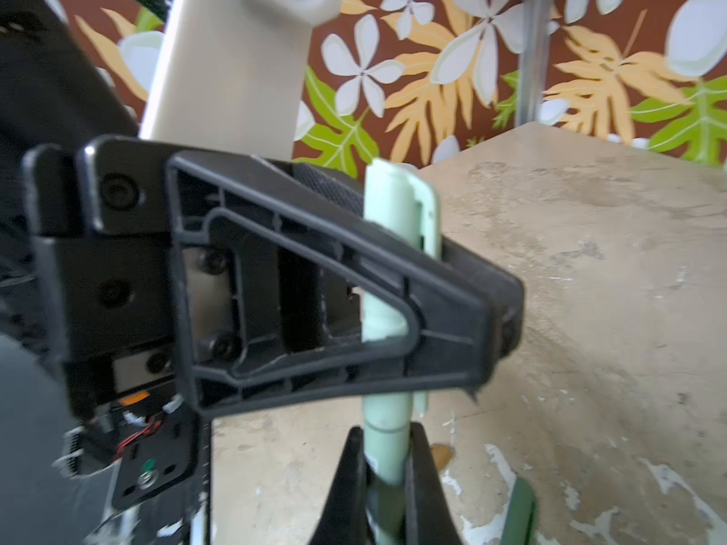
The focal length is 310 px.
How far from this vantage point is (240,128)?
105mm

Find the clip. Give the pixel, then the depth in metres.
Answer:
(430, 216), 0.063 metres

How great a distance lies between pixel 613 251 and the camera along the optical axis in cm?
34.2

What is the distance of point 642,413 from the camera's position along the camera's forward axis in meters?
0.225

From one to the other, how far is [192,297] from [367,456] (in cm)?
5.8

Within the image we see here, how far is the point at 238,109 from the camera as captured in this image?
102 mm

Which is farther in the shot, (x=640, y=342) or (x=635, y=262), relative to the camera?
(x=635, y=262)

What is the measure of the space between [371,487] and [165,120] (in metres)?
0.110

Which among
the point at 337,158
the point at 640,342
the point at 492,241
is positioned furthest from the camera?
the point at 337,158

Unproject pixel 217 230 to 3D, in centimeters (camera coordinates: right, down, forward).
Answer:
(-3.4, -1.0, 7.5)

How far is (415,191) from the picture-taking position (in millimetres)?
63

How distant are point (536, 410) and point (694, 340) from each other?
5.96 inches

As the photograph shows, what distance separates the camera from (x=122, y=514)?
0.274 metres

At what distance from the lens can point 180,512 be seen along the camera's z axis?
0.265 meters

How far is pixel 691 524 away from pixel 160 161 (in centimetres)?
31.8

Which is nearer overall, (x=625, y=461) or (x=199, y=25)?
(x=199, y=25)

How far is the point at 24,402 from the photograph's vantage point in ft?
1.333

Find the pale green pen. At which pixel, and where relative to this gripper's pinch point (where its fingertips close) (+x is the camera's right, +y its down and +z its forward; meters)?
[387,453], offset (0.003, -0.009, -0.021)

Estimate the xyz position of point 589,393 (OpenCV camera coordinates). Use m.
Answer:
(0.187, 0.094, 0.245)
